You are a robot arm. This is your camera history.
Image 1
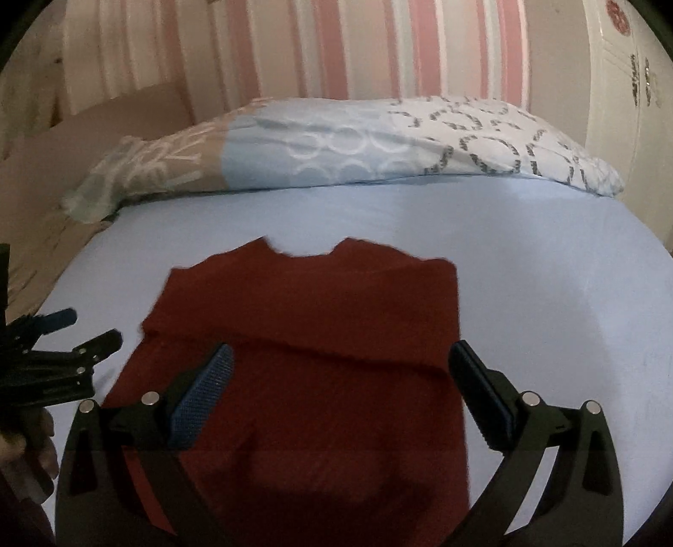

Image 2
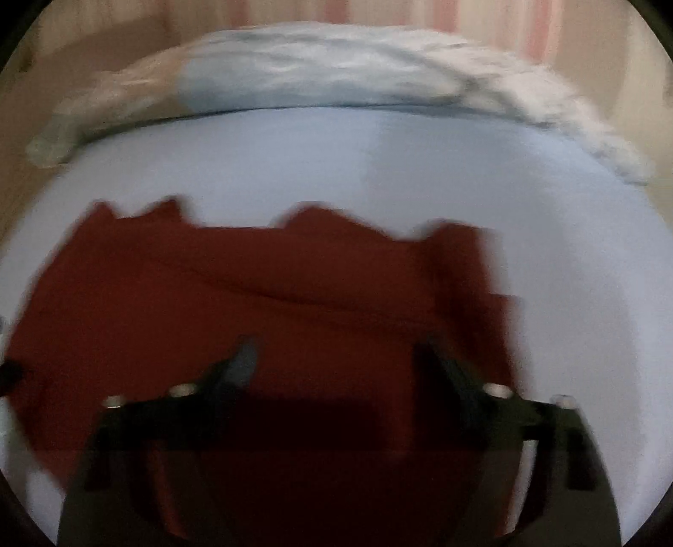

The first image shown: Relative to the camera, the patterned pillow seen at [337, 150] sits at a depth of 56.4 cm.
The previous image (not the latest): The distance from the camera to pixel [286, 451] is 19.1 cm.
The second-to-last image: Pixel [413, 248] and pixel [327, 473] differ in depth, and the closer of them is pixel [327, 473].
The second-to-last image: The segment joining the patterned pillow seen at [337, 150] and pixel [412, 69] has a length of 107.7 cm.
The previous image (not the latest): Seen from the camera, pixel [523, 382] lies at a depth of 21.1 cm.
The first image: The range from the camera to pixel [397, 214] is 47.8 cm.
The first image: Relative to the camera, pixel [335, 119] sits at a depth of 60.2 cm.
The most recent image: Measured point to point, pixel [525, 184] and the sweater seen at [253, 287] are 34.4 cm apart.
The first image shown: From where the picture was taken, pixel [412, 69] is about 108.2 cm away.
